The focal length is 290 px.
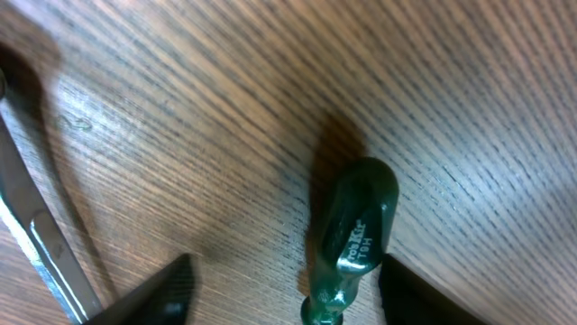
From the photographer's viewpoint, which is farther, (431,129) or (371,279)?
(371,279)

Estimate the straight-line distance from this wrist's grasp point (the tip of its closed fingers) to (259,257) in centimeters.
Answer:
1.3

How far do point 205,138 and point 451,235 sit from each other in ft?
0.289

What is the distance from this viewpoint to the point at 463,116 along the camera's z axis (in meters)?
0.078

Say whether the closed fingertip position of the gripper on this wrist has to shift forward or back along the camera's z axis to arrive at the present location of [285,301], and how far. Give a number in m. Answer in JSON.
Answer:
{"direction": "forward", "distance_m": 0.022}

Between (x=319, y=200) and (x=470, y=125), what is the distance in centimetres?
4.7

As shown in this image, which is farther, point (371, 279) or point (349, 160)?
point (371, 279)

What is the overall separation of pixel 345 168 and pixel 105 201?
0.072 metres

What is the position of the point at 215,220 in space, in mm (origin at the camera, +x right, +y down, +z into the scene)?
(-24, 18, 94)

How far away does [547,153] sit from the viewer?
8.5 cm

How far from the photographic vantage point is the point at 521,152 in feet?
0.277

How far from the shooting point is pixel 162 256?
0.102 metres

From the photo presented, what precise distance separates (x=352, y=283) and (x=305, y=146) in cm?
4.2

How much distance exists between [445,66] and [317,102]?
0.106 feet

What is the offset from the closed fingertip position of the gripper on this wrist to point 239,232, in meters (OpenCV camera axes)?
(-0.016, -0.011, 0.002)

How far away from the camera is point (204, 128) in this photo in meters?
0.077

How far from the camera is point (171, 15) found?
0.063 m

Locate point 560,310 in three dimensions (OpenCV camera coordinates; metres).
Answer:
(0.119, 0.065, 0.128)

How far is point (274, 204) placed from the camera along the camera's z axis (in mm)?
91

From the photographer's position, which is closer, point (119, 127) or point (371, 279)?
point (119, 127)

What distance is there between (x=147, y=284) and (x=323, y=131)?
2.29 inches

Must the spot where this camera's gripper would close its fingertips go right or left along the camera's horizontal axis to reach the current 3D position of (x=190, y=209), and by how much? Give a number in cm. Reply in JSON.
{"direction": "left", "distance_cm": 3.0}

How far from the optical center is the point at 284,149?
81mm

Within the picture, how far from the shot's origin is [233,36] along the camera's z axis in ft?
0.216

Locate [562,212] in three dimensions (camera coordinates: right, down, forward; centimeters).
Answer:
(9.2, 1.7, 9.8)
